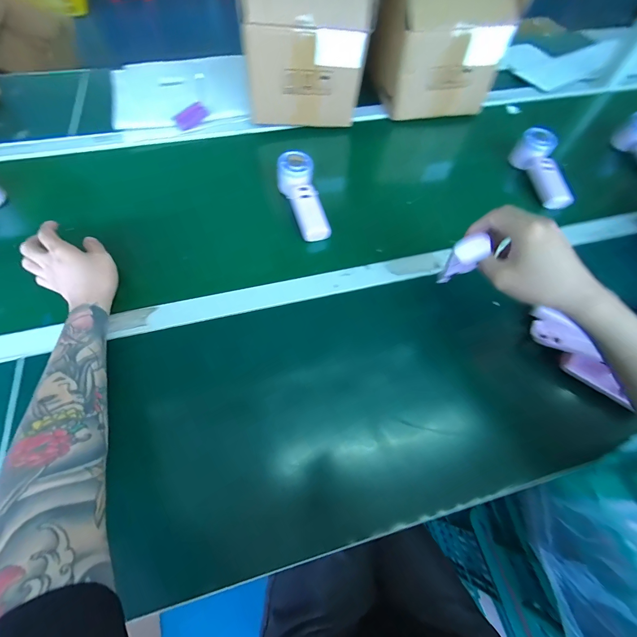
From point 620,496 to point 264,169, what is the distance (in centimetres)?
82.3

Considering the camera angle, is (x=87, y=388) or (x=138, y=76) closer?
(x=87, y=388)

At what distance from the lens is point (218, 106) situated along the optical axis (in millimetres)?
621

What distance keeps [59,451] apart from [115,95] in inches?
30.12

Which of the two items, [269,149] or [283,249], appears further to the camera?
[283,249]

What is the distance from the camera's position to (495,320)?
1.627 feet

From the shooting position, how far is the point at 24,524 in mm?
210

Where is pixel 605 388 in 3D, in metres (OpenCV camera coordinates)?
(0.359, 0.087, 0.374)

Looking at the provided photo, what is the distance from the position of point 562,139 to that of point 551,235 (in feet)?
3.060

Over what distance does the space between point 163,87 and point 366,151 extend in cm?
49.0

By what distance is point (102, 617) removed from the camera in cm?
18.5

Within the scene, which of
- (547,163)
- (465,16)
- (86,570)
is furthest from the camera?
(465,16)

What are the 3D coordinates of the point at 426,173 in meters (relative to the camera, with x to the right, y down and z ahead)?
(0.293, -0.393, 0.811)

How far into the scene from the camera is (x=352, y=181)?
0.812 m

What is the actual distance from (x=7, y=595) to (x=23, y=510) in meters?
0.054

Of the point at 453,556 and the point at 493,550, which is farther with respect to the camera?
the point at 453,556

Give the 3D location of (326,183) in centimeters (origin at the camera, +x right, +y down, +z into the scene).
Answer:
(2.1, -34.2, 75.7)

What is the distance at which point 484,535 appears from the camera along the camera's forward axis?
59.8 centimetres

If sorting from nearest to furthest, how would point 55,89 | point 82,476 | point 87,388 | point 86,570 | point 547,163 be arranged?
1. point 86,570
2. point 82,476
3. point 87,388
4. point 547,163
5. point 55,89

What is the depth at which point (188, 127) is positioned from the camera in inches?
24.40

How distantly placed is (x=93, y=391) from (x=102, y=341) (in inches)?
2.95

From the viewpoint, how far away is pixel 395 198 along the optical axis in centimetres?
88.1

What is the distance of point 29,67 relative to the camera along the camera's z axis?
877 millimetres
